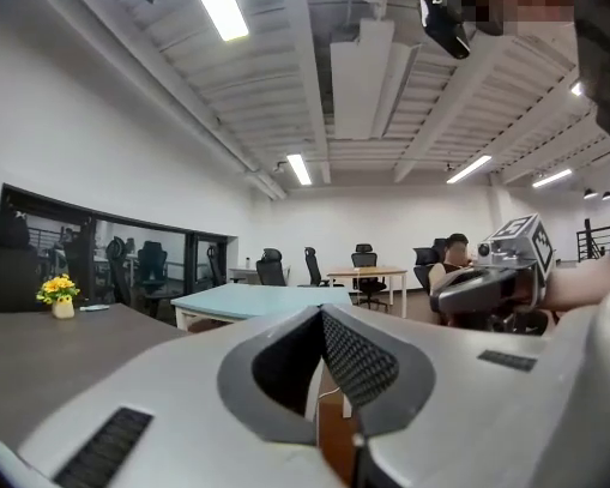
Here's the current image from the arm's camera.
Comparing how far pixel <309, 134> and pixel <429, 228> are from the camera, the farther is pixel <429, 228>.
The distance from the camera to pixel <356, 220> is 13 ft.
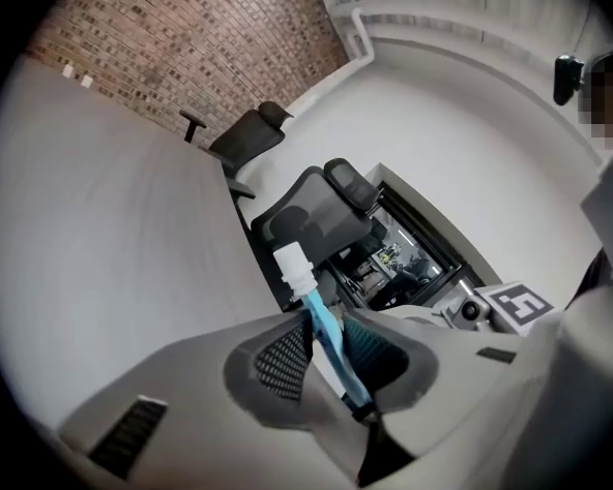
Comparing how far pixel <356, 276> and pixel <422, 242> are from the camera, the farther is pixel <356, 276>.
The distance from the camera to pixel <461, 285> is 3 ft.
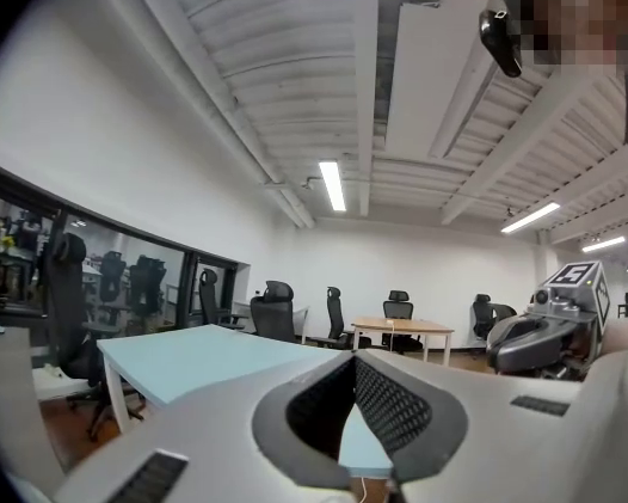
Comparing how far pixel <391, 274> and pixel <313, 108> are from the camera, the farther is pixel <391, 274>.
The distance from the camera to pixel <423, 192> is 9 ft.
